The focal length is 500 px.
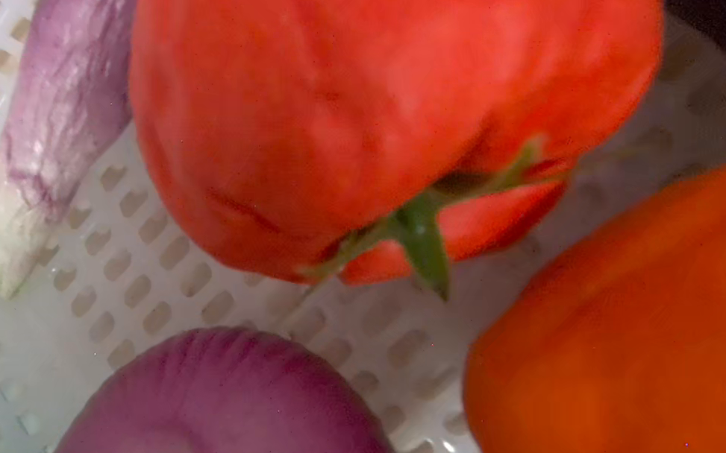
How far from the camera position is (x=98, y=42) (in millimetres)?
102

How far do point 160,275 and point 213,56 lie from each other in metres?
0.088

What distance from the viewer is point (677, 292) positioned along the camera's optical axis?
2.95 inches

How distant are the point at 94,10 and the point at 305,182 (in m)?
0.073

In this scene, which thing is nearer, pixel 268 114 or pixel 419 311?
pixel 268 114

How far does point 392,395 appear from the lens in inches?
5.15

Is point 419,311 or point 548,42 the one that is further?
point 419,311

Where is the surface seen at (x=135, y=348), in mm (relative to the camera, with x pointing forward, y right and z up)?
(135, -66, -34)

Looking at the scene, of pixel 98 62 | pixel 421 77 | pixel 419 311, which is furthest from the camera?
pixel 419 311

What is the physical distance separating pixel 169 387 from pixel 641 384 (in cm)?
6.6

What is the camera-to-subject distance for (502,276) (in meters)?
0.129

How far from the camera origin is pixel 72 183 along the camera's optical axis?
0.390ft

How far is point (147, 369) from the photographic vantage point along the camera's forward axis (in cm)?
8.5

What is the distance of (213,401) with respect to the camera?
8.0cm

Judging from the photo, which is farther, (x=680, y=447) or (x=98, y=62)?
(x=98, y=62)

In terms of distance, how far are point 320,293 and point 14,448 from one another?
3.50 inches

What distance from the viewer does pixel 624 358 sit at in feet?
0.243

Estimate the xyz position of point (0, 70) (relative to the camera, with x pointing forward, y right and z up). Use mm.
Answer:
(120, -101, 42)

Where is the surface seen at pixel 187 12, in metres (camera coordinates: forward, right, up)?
(0.063, -0.023, 0.027)

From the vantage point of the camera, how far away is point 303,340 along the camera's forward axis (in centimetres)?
13.2

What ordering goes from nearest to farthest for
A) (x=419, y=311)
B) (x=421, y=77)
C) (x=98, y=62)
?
(x=421, y=77) < (x=98, y=62) < (x=419, y=311)

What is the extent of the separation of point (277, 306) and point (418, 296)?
3.5 centimetres

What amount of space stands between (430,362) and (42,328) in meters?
0.112
